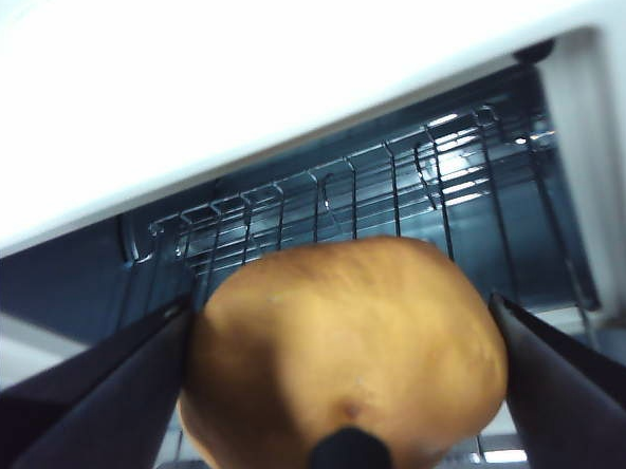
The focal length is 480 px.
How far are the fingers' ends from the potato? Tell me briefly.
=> The potato sits 3.7 centimetres from the gripper's fingertips.
